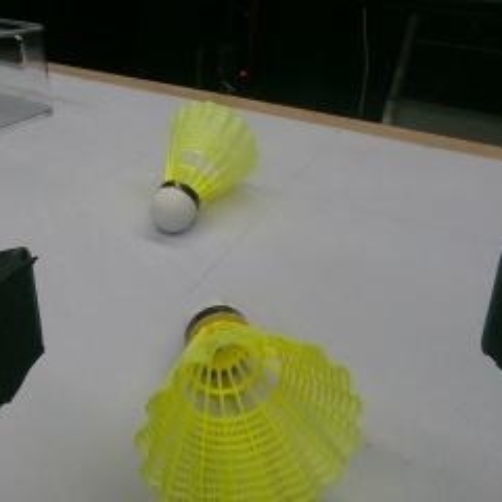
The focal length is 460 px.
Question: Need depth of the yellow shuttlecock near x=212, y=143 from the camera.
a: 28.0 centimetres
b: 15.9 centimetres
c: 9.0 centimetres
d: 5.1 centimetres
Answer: a

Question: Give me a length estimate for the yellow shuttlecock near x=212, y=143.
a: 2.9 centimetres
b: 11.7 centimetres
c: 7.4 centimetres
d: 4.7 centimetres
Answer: c

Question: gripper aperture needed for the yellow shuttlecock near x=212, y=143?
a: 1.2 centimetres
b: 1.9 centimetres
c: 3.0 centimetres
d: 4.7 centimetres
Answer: d

